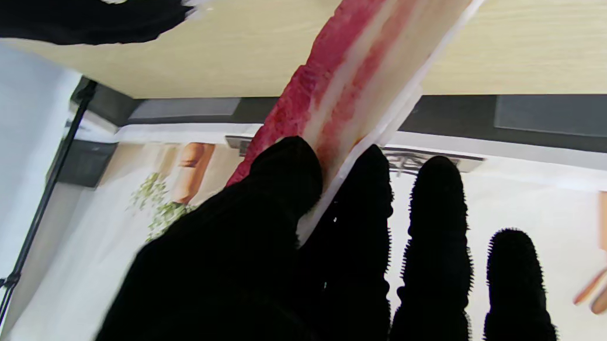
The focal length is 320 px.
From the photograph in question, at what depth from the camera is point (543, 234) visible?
0.380 metres

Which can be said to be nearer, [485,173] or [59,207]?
[485,173]

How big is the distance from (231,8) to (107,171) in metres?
0.807

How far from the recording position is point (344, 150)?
0.111m

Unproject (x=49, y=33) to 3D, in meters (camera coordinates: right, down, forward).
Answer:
(-0.213, -0.115, 0.280)

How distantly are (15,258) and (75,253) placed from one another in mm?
288

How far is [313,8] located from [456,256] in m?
0.316

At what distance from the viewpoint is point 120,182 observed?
36.45 inches

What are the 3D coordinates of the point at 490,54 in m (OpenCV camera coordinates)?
(0.211, -0.131, 0.353)

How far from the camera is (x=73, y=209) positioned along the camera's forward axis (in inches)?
39.78

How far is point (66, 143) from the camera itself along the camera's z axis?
110.0 centimetres

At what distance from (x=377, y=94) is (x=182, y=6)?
280mm

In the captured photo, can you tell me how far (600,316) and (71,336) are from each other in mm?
1019

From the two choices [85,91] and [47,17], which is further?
[85,91]

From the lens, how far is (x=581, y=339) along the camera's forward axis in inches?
12.98

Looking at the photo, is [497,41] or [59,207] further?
[59,207]

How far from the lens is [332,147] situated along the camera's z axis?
0.113 m

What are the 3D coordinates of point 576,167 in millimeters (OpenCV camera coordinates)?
(344, -3, 381)

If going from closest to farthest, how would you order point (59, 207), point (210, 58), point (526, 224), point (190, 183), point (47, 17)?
point (47, 17) < point (526, 224) < point (210, 58) < point (190, 183) < point (59, 207)

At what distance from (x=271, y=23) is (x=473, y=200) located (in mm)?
352

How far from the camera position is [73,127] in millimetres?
1097

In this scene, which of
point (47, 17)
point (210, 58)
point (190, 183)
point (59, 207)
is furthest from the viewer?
point (59, 207)

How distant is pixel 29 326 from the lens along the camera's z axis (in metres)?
0.894
